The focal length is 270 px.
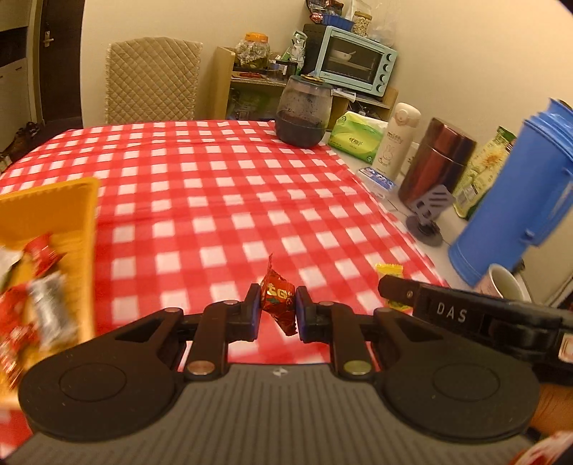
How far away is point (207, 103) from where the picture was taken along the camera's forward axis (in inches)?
51.16

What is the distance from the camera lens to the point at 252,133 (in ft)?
2.055

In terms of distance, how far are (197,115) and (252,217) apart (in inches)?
46.06

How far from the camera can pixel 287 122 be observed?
58.1 centimetres

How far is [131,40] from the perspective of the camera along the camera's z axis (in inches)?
31.14

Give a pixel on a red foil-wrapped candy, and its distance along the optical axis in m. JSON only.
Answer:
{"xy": [278, 299], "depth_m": 0.133}

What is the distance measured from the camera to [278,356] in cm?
23.6

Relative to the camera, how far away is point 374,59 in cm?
113.5

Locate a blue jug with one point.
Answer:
(526, 193)

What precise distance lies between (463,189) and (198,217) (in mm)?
650

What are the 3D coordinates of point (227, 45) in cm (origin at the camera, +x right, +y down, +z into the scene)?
(-26.7, -93.0, 112.8)

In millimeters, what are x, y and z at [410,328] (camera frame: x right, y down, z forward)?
(46, 36, 81)

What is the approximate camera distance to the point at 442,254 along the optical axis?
1.392 feet

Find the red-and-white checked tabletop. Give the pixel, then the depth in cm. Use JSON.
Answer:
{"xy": [222, 200], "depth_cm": 39.9}

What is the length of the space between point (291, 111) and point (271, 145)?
0.298ft

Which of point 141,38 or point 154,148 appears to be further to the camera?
point 141,38

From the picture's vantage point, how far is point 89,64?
0.904 meters

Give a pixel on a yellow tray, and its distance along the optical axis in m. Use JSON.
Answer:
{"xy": [77, 229], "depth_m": 0.282}

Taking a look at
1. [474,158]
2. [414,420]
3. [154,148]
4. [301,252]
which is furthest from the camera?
[474,158]

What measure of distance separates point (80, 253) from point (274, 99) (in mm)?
1402

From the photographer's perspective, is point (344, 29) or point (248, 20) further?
point (248, 20)
